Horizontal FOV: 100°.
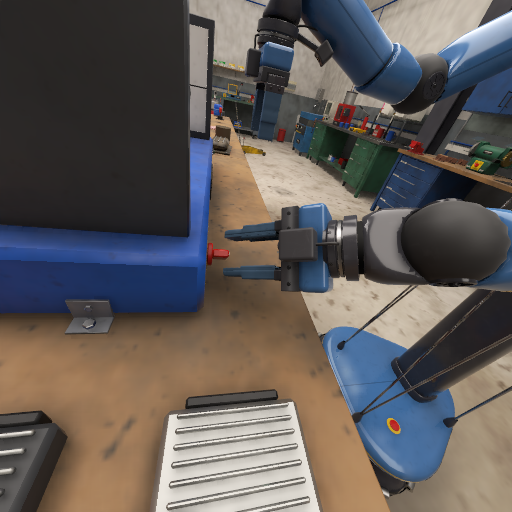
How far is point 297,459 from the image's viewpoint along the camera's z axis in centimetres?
15.4

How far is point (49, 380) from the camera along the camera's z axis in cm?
19.1

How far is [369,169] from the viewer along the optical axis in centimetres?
350.0

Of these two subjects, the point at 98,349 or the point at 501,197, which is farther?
the point at 501,197

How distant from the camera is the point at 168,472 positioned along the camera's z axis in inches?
5.55

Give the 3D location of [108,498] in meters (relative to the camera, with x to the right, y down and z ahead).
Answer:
(-0.100, 0.165, 0.146)

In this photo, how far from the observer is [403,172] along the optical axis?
9.338 ft

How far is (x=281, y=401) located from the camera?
18.7 cm

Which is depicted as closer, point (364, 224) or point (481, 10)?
point (364, 224)

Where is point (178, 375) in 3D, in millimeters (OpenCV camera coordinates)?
(-77, 119, 213)

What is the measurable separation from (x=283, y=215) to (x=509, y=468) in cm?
168.0

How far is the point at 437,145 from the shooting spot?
308.9 centimetres

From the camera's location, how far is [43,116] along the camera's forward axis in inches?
6.36

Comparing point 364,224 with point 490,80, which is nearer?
point 364,224

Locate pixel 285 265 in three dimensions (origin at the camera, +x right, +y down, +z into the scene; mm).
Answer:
(32, 10, 235)

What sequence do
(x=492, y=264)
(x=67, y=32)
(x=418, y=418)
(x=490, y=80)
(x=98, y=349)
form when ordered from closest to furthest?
(x=67, y=32) → (x=492, y=264) → (x=98, y=349) → (x=418, y=418) → (x=490, y=80)

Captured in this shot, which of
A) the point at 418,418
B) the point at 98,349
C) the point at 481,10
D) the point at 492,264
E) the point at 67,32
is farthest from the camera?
the point at 481,10

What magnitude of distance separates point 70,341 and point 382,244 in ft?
1.061

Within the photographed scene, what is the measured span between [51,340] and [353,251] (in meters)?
0.312

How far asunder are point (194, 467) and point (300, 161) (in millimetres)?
5933

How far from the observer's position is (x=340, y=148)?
5.185 m

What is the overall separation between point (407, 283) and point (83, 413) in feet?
0.989

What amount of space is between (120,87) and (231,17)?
8121 millimetres
